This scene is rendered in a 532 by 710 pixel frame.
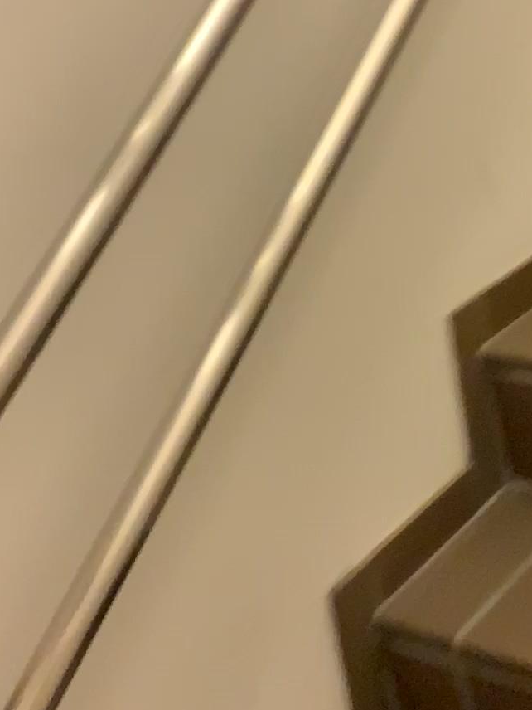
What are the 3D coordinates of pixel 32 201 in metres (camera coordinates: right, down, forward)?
(-0.18, -0.12, 1.02)

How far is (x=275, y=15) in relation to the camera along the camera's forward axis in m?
1.21

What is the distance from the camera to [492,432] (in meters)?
1.55

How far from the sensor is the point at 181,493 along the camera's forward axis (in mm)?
1190

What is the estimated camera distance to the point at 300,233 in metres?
1.17

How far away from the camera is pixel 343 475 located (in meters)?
1.37

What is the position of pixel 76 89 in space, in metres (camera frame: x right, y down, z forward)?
(-0.15, -0.21, 1.04)

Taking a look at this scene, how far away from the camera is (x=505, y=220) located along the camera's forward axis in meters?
1.54

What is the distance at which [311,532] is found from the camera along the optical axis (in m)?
1.34

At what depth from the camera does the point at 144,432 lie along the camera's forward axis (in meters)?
1.14

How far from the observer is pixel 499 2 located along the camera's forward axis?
1487mm
